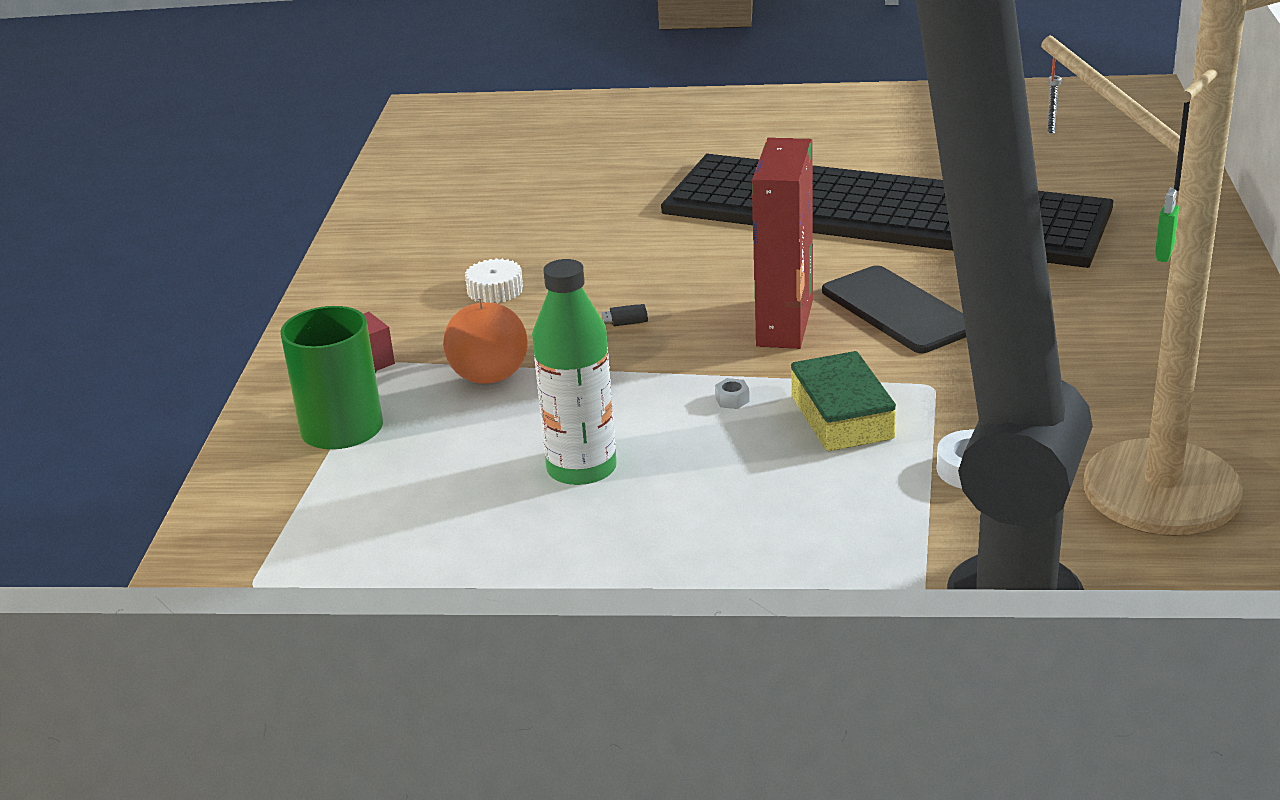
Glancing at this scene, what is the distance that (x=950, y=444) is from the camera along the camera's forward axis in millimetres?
1315

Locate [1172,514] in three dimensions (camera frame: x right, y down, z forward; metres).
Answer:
(0.389, 0.084, 1.230)

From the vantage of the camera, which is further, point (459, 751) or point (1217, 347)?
point (1217, 347)

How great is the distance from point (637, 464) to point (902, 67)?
286.9cm

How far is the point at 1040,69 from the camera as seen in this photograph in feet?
12.986

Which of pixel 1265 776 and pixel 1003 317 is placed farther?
pixel 1003 317

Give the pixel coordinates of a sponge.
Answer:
[843,401]

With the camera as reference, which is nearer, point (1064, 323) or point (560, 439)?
point (560, 439)

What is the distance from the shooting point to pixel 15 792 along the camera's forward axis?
88.0cm

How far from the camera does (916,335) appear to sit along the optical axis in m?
1.483

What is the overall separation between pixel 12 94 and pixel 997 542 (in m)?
3.703

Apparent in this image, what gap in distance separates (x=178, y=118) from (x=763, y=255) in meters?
2.886

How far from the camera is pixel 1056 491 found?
41.01 inches

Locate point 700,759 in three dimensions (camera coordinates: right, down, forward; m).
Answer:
(0.030, 0.177, 0.830)

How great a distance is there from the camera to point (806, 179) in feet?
4.773

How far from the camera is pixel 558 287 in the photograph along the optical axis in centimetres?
125.4

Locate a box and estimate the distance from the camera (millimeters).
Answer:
(783,242), 1438 millimeters

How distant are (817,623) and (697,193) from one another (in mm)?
1009

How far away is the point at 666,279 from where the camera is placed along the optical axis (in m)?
1.617
